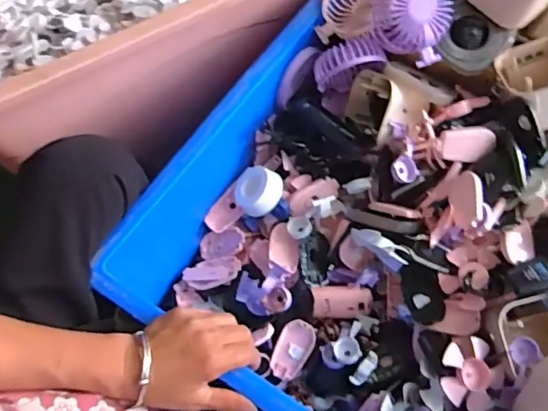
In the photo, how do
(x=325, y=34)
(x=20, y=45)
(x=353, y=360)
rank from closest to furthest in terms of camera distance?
1. (x=353, y=360)
2. (x=325, y=34)
3. (x=20, y=45)

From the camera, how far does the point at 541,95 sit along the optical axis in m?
0.523

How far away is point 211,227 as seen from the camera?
64.7cm

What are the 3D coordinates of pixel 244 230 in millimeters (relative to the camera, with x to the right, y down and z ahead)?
(-37, 33, 653)

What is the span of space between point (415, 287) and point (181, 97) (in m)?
0.406

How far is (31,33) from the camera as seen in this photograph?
802 millimetres

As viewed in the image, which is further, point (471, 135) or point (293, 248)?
point (293, 248)

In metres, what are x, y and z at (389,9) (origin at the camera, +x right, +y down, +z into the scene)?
(0.128, -0.215, 0.556)

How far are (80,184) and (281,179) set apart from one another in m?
0.240

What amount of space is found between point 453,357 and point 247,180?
310 mm

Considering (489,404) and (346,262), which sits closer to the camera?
(489,404)

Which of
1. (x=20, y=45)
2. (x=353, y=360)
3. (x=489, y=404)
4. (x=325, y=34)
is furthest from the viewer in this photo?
(x=20, y=45)

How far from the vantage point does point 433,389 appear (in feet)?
1.726

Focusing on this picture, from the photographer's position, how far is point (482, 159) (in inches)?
22.20

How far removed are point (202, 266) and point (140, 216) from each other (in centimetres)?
14.3

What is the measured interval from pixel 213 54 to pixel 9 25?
344 millimetres

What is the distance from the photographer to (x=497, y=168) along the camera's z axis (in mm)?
561

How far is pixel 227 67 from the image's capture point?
72.7 cm

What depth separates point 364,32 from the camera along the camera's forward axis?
590 mm

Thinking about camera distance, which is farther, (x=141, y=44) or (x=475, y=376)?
(x=141, y=44)

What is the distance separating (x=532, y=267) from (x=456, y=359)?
12.5 cm

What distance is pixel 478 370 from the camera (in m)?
0.508

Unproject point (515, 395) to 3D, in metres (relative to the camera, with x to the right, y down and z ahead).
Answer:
(0.242, 0.190, 0.492)
